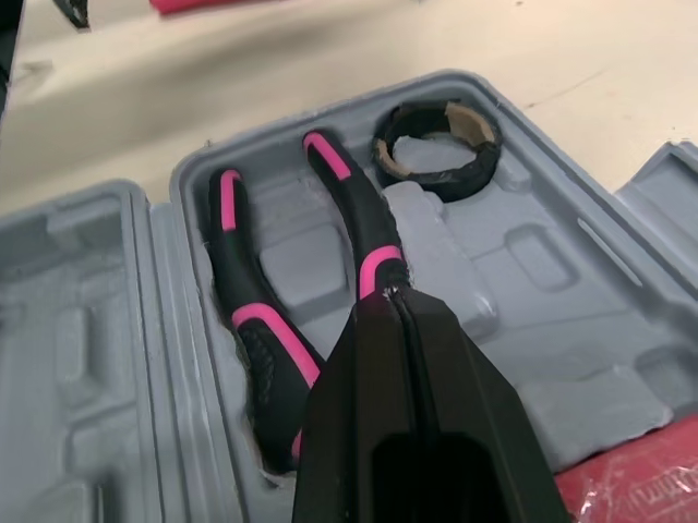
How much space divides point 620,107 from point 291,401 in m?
0.158

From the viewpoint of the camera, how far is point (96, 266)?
13.8 centimetres

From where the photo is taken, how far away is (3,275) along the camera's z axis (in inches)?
5.68

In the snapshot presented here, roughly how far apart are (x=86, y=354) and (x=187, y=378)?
1.44 inches

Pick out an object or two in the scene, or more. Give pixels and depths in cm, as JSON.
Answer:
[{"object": "black tape roll", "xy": [438, 147], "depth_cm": 14.7}]

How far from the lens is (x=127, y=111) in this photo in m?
0.204

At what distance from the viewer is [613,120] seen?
15.6 cm

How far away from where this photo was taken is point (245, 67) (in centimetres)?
20.9

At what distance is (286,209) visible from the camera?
5.72 inches

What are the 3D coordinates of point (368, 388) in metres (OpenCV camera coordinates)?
(0.002, 0.018, 0.062)

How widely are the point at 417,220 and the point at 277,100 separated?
9.9cm

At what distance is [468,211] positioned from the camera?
0.131 meters

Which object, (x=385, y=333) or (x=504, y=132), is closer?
(x=385, y=333)

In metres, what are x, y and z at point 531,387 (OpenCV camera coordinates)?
(0.040, 0.028, 0.097)

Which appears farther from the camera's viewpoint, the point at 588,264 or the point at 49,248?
the point at 49,248

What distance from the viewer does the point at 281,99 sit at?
189 mm

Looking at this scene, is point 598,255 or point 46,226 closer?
point 598,255

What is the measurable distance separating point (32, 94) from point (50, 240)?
0.135m
